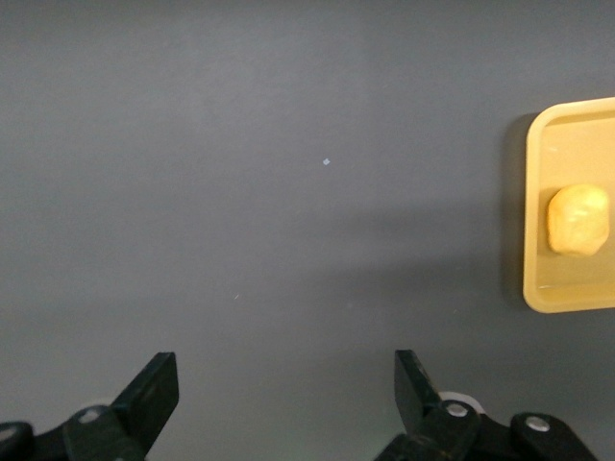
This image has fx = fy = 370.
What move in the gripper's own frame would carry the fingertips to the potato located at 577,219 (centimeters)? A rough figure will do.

33 cm right, 6 cm up, 28 cm forward

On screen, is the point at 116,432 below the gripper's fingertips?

yes

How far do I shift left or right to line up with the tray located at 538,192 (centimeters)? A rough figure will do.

29 cm right

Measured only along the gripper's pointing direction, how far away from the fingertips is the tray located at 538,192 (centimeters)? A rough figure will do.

approx. 30 cm

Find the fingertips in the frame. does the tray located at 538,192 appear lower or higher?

higher

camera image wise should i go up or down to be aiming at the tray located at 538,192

up

